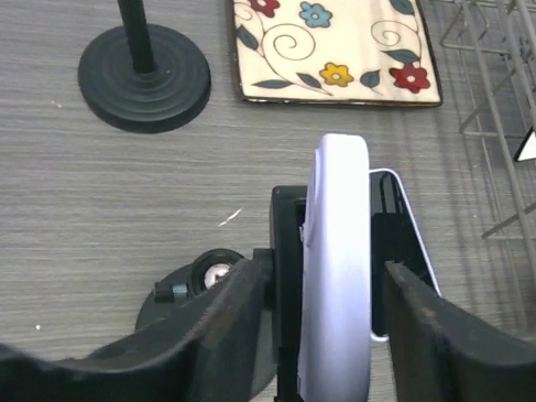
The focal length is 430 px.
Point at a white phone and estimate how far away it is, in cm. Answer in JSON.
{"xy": [341, 274], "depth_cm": 9.9}
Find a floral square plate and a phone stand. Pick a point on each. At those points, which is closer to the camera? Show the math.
Floral square plate: at (329, 23), depth ≈ 45.7 cm
Phone stand: at (288, 286), depth ≈ 15.8 cm
Depths: 15.8 < 45.7
Answer: phone stand
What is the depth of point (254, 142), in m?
0.40
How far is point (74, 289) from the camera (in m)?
0.32
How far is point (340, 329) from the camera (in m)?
0.10
